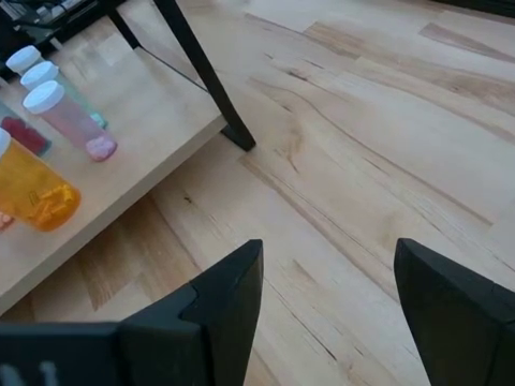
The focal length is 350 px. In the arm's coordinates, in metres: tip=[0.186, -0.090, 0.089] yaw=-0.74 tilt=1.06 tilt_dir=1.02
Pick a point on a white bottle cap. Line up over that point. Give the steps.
White bottle cap: pixel (44, 97)
Going straight down, the gripper lands at: (377, 342)
Error right in the picture ≈ -0.186 m
Error up in the picture ≈ 0.144 m
Picture right, in the arm's axes = (cos(yaw), sin(yaw)) = (cos(-0.74), sin(-0.74)) = (0.738, -0.674)
Picture up, in the arm's axes = (-sin(yaw), cos(yaw)) = (0.674, 0.738)
Move = error right × picture right + error up × picture up = -0.186 × (0.738, -0.674) + 0.144 × (0.674, 0.738) = (-0.040, 0.232) m
Target = tip + move = (0.186, -0.090) + (-0.040, 0.232) = (0.146, 0.142) m
Distance to move = √((-0.040)² + 0.232²) = 0.235 m
Lined up before the move (within 0.02 m)? 0.235 ≥ 0.02, so no
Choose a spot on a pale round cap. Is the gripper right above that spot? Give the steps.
Pale round cap: pixel (20, 60)
Going straight down, the gripper lands at: (377, 342)
Error right in the picture ≈ -0.284 m
Error up in the picture ≈ 0.252 m
Picture right, in the arm's axes = (cos(yaw), sin(yaw)) = (cos(-0.74), sin(-0.74)) = (0.738, -0.674)
Picture up, in the arm's axes = (-sin(yaw), cos(yaw)) = (0.674, 0.738)
Move = error right × picture right + error up × picture up = -0.284 × (0.738, -0.674) + 0.252 × (0.674, 0.738) = (-0.040, 0.377) m
Target = tip + move = (0.186, -0.090) + (-0.040, 0.377) = (0.146, 0.287) m
Distance to move = √((-0.040)² + 0.377²) = 0.379 m
Lined up (within 0.02 m)? 0.379 ≥ 0.02, so no
